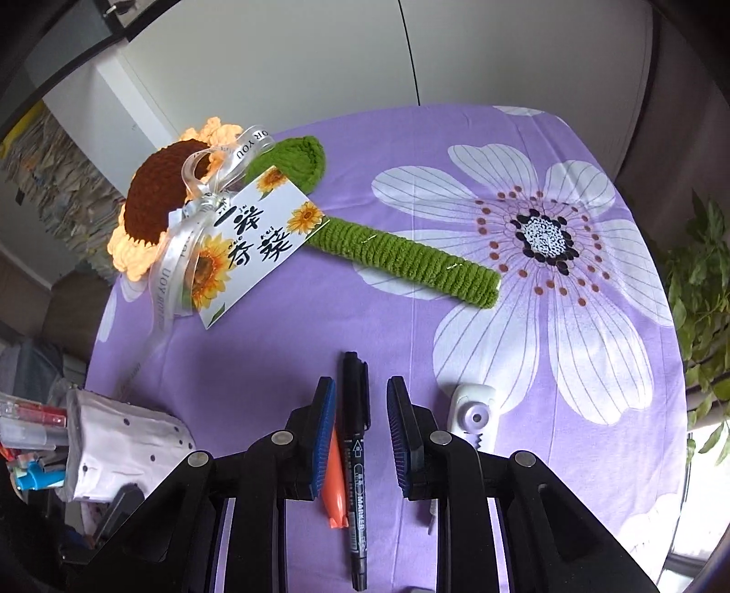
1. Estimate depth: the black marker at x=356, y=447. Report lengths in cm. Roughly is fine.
13 cm
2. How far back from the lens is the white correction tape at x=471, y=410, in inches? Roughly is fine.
5 in
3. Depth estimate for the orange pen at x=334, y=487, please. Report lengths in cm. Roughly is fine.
12 cm
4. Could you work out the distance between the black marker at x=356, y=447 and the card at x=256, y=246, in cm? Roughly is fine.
14 cm
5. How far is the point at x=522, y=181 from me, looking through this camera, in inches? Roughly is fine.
7 in
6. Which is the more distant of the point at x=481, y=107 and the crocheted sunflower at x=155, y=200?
the point at x=481, y=107
